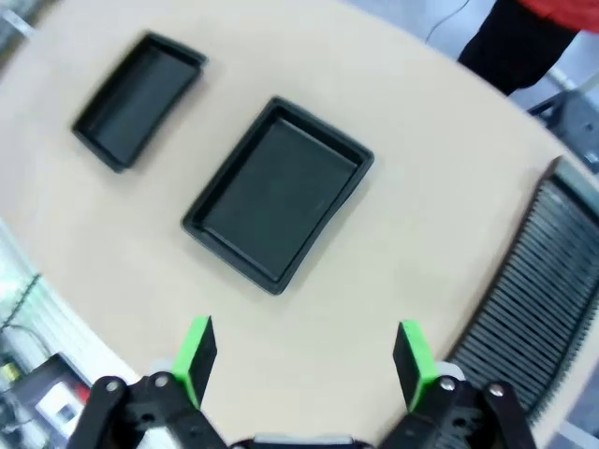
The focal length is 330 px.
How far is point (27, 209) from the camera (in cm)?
41.3
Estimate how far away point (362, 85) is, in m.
0.396
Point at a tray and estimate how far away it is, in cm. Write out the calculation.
Pixel: (294, 168)
Opposite edges: (227, 262), (325, 123)
Span in pixels = sqrt((325 - 227)^2 + (262 - 123)^2) = 170 px
True span ≈ 18.8 cm
Distance from the camera = focal length * true span / span in pixels = 330 * 18.8 / 170 = 36.5 cm
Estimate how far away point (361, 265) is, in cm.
37.4
